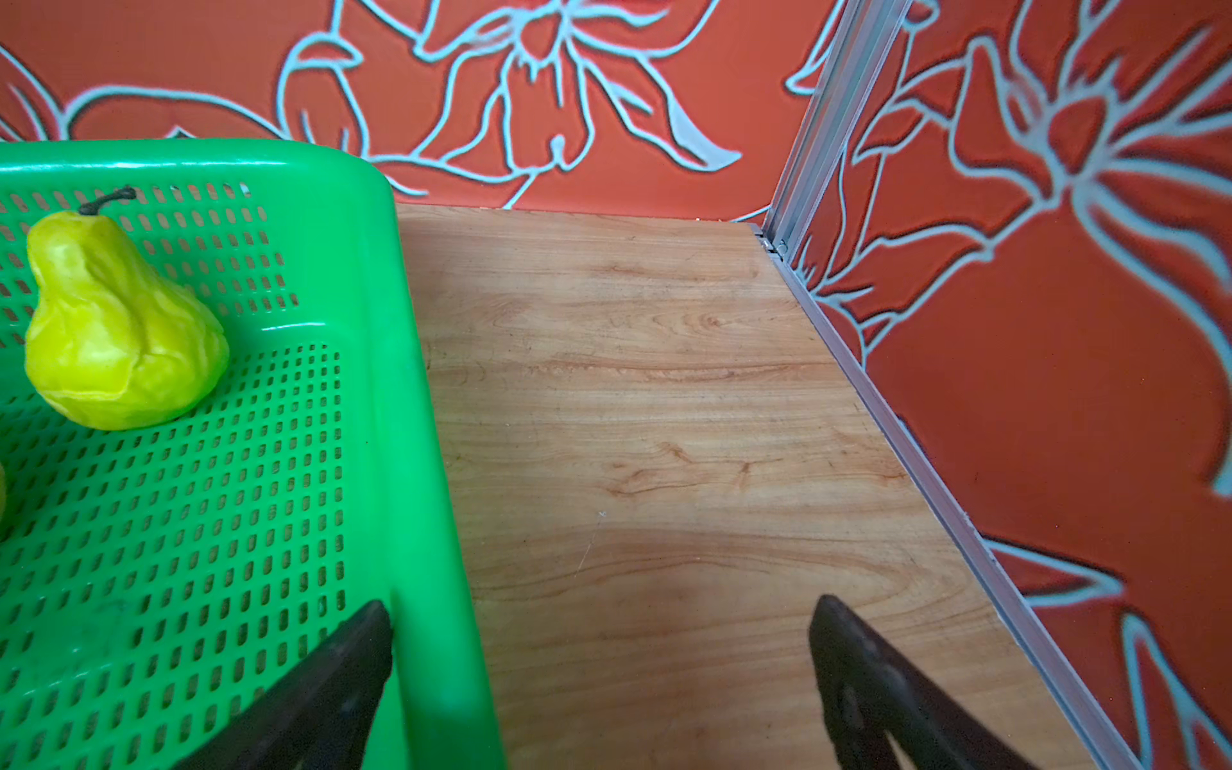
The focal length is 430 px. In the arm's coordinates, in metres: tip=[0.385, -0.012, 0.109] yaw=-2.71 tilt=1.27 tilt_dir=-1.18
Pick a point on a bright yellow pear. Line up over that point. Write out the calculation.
Bright yellow pear: pixel (126, 346)
Spot straight below the gripper: (572, 724)
Error right in the image ≈ -0.194 m
Error up in the image ≈ 0.099 m
Image right, in the arm's axes = (cos(yaw), sin(yaw)) = (cos(-2.71), sin(-2.71)) = (-0.908, -0.418)
Image up, in the arm's axes = (-sin(yaw), cos(yaw)) = (0.418, -0.908)
Move = error right × image right + error up × image up = -0.194 × (-0.908, -0.418) + 0.099 × (0.418, -0.908) = (0.218, -0.009) m
Goal = tip + move = (0.385, -0.012) + (0.218, -0.009) = (0.603, -0.021) m
Length of the move = √(0.218² + (-0.009)²) = 0.218 m
Lined up already (within 0.02 m)? 0.218 ≥ 0.02, so no
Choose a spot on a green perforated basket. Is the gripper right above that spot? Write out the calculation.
Green perforated basket: pixel (199, 541)
Spot straight below the gripper: (572, 724)
Error right in the image ≈ -0.159 m
Error up in the image ≈ 0.049 m
Image right, in the arm's axes = (cos(yaw), sin(yaw)) = (cos(-2.71), sin(-2.71)) = (-0.908, -0.418)
Image up, in the arm's axes = (-sin(yaw), cos(yaw)) = (0.418, -0.908)
Move = error right × image right + error up × image up = -0.159 × (-0.908, -0.418) + 0.049 × (0.418, -0.908) = (0.165, 0.022) m
Goal = tip + move = (0.385, -0.012) + (0.165, 0.022) = (0.550, 0.010) m
Length of the move = √(0.165² + 0.022²) = 0.166 m
Lined up (within 0.02 m)? 0.166 ≥ 0.02, so no
